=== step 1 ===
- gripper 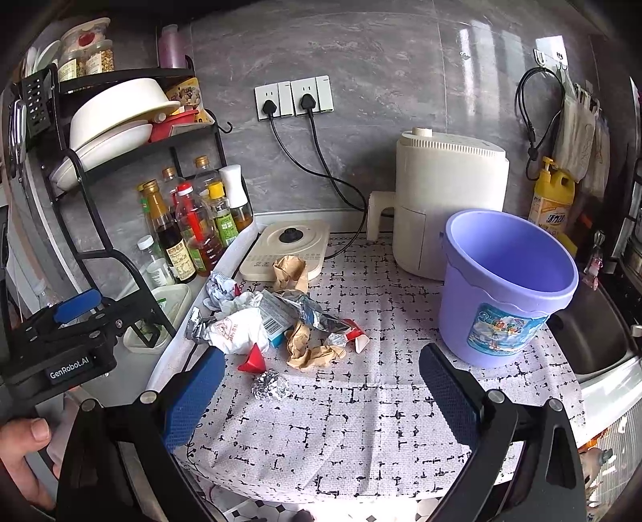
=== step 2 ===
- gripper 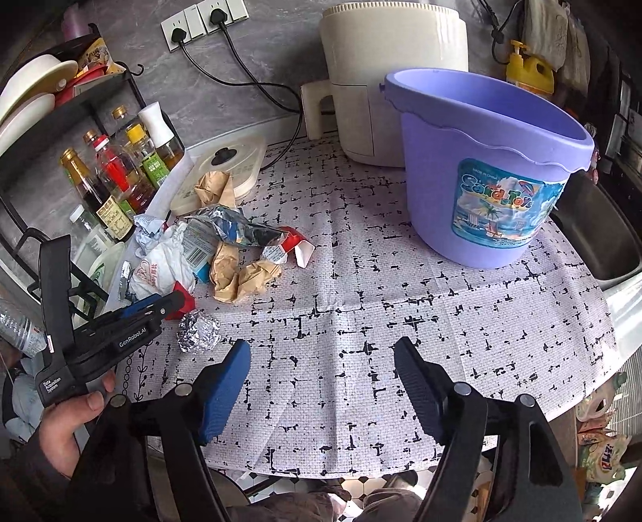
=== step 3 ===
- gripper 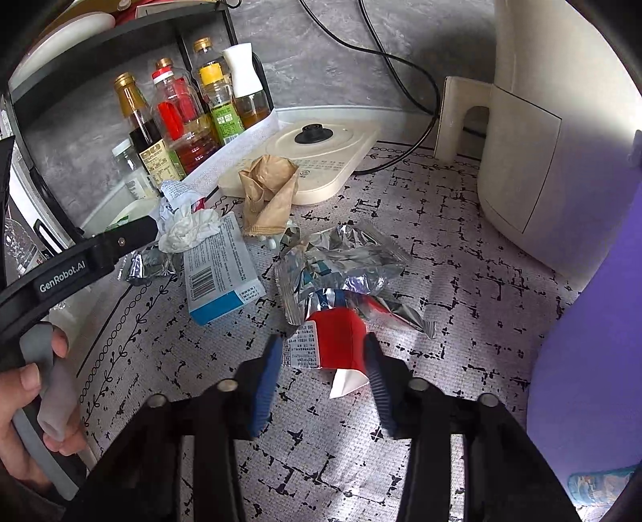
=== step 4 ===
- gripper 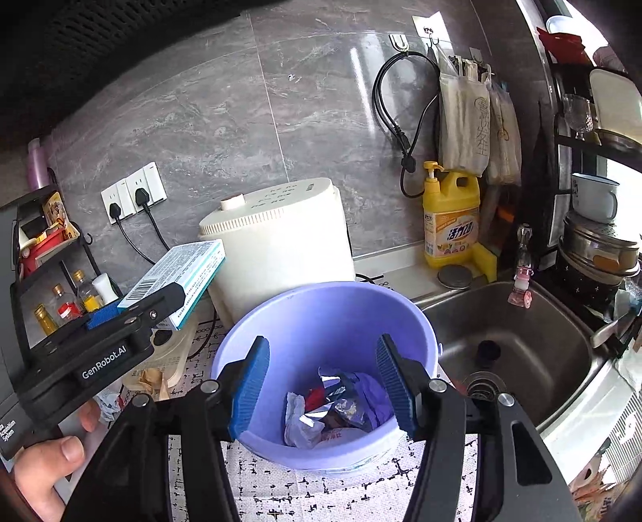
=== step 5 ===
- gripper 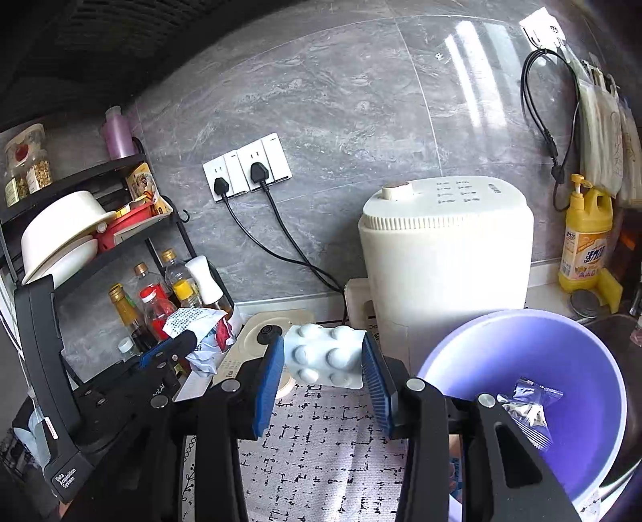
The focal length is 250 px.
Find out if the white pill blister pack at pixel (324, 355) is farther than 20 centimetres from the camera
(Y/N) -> N
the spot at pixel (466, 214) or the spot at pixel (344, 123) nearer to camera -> the spot at pixel (466, 214)
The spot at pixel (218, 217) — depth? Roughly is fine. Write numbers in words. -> forty-nine centimetres
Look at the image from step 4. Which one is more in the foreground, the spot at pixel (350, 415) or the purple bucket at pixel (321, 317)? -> the spot at pixel (350, 415)
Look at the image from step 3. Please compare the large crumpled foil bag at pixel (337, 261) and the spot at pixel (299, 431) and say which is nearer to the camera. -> the spot at pixel (299, 431)
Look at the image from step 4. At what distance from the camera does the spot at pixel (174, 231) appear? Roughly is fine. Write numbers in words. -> forty-seven centimetres
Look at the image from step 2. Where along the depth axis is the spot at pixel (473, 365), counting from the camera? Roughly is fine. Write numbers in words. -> seventeen centimetres
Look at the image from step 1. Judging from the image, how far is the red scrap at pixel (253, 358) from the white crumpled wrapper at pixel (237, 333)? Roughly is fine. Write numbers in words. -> five centimetres
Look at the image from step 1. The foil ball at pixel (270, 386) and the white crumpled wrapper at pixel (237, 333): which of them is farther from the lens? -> the white crumpled wrapper
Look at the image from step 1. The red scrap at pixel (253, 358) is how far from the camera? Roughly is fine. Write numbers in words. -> thirty-two centimetres
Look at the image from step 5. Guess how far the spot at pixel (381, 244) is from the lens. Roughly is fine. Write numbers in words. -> twenty-three centimetres
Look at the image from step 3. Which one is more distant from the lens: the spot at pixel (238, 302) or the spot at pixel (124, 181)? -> the spot at pixel (124, 181)
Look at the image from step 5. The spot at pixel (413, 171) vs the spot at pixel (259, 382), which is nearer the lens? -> the spot at pixel (259, 382)
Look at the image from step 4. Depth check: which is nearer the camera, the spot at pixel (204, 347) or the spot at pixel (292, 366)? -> the spot at pixel (292, 366)
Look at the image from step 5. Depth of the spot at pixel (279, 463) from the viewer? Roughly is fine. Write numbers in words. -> twenty-seven centimetres
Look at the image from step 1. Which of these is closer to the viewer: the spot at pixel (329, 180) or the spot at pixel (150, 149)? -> the spot at pixel (150, 149)
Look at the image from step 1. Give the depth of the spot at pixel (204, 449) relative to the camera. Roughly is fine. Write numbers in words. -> twenty-three centimetres
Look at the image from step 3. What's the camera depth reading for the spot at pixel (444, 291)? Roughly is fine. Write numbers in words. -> seventeen centimetres
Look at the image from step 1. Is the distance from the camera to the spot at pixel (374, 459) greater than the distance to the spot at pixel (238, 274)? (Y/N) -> N
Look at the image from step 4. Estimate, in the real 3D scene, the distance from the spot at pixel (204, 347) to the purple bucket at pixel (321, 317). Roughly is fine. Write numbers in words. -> thirty-three centimetres
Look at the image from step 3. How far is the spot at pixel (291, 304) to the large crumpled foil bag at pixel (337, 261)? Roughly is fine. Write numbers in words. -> four centimetres
